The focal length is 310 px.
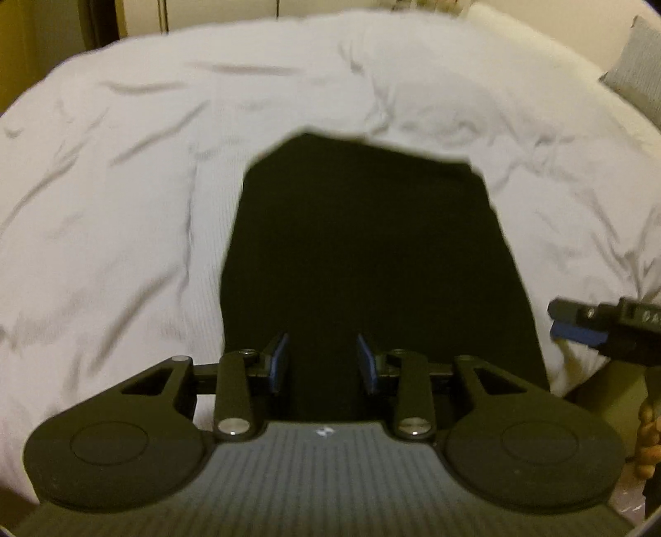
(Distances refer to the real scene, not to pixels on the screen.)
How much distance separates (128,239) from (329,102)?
0.389m

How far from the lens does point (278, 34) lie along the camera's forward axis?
2.237 ft

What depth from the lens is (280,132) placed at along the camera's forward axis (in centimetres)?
41.7

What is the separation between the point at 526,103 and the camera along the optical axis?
1.554 ft

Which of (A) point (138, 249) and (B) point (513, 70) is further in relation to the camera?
(B) point (513, 70)

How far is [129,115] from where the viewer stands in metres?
0.433

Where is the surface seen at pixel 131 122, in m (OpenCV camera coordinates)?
(-0.351, -0.269, 0.421)

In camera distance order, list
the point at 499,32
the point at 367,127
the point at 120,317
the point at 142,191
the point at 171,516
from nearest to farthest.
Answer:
1. the point at 171,516
2. the point at 120,317
3. the point at 142,191
4. the point at 367,127
5. the point at 499,32

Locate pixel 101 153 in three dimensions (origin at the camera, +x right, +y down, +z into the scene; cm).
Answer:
(-36.2, -19.1, 36.8)

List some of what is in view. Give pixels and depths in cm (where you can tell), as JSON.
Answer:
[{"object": "folded black garment", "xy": [364, 264]}, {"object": "white bed cover", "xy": [124, 207], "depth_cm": 29.4}, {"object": "grey pillow", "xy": [636, 70]}]

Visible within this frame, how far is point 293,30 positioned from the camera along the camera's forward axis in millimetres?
710

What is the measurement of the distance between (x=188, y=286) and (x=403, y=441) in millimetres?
216

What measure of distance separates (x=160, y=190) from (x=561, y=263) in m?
0.493

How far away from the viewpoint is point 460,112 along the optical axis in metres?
0.445

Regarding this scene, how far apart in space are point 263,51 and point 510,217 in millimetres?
663

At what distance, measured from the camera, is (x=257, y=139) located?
1.325ft

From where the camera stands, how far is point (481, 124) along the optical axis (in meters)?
0.443

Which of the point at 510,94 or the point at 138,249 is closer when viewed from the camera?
the point at 138,249
